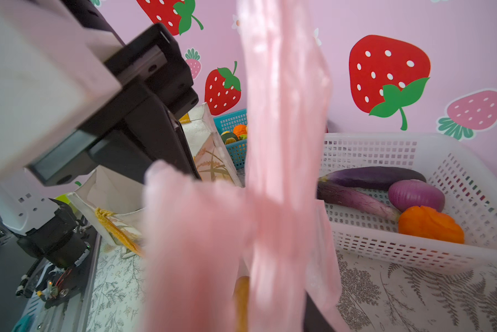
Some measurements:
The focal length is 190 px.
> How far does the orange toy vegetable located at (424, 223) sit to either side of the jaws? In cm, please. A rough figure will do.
right by 28 cm
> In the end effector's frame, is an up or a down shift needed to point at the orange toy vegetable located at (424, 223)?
down
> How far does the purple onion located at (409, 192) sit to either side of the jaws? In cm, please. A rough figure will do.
right by 30 cm
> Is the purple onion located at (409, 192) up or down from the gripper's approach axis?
down
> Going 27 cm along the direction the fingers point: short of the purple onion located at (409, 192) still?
no
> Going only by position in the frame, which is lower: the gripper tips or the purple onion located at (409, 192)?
the gripper tips
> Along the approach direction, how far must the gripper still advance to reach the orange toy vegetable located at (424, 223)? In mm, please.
145 mm
